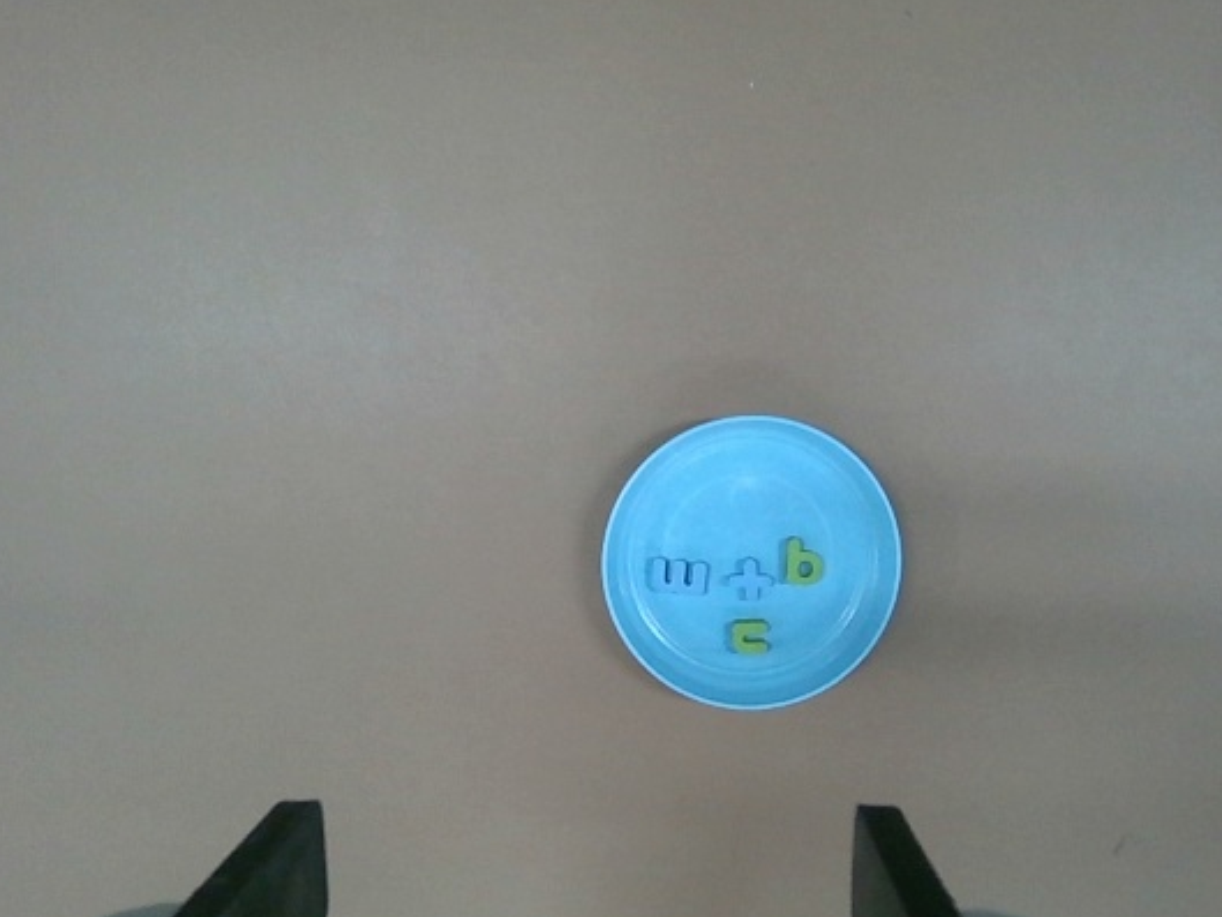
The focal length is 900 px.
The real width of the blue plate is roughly 19.8 cm.
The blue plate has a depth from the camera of 61.7 cm.
